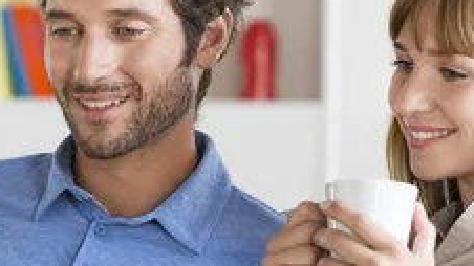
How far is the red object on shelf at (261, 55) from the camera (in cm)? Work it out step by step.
Endpoints: (259, 19), (259, 100)
True size ≈ 20.6 cm
Apparent size = 100 - 19 = 81 px
Focal length ≈ 1770 px
Distance from the camera = focal length * true size / apparent size = 1770 * 20.6 / 81 = 450.1 cm
